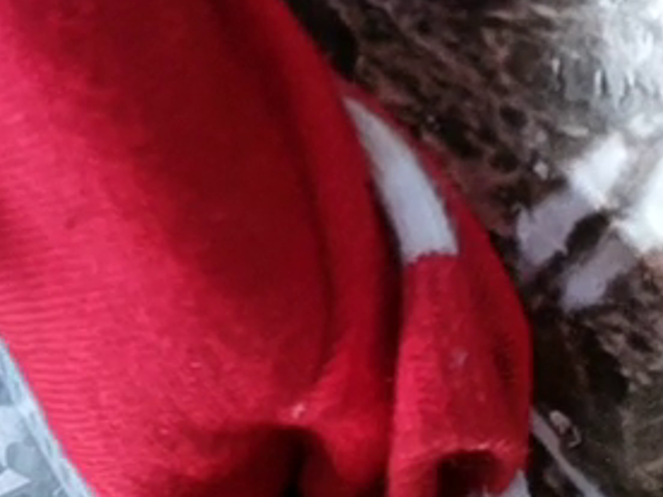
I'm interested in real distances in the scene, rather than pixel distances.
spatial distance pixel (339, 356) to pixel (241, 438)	11 millimeters
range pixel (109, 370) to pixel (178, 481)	12 millimeters
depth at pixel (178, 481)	66 millimeters
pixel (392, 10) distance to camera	67 millimeters
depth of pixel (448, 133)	68 millimeters
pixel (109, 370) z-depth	61 millimeters
